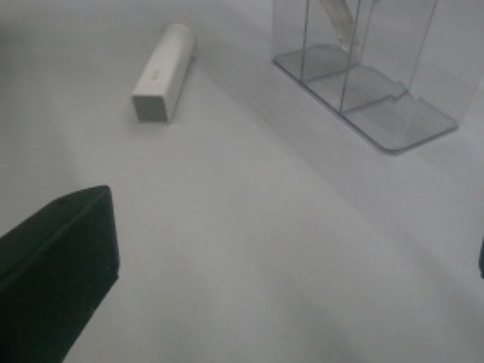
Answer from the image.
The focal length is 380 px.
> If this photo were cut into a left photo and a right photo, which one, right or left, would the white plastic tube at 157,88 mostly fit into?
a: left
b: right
a
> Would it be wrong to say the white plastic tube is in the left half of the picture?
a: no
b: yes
a
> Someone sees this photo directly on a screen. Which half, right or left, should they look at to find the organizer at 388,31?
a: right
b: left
a
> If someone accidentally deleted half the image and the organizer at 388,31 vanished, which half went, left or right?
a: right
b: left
a
